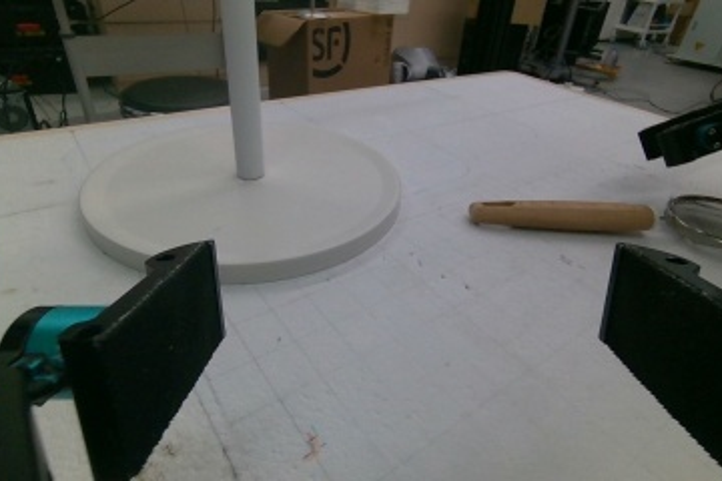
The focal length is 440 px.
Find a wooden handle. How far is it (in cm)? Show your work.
Location: (532, 215)
Opposite edges: (470, 211), (652, 219)
Apparent size = √((652 − 470)² + (219 − 211)²) = 182 px
True size ≈ 12.1 cm
Distance = focal length × true size ÷ apparent size = 440 × 12.1 ÷ 182 = 29.3 cm
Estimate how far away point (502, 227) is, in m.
0.296
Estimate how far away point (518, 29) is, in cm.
249.3
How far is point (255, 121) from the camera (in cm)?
28.4
